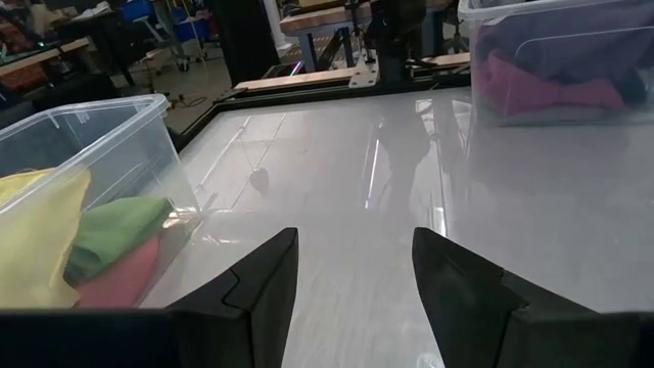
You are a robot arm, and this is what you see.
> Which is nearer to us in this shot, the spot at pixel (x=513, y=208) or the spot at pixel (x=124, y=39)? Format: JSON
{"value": "spot at pixel (x=513, y=208)"}
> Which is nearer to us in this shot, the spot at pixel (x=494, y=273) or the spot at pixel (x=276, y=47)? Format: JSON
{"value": "spot at pixel (x=494, y=273)"}
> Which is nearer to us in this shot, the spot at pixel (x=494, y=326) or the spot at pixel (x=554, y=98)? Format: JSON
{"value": "spot at pixel (x=494, y=326)"}
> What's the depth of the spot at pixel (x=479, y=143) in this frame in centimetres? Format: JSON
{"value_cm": 42.5}
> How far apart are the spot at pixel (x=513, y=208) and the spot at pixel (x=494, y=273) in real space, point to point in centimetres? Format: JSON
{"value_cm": 29.1}
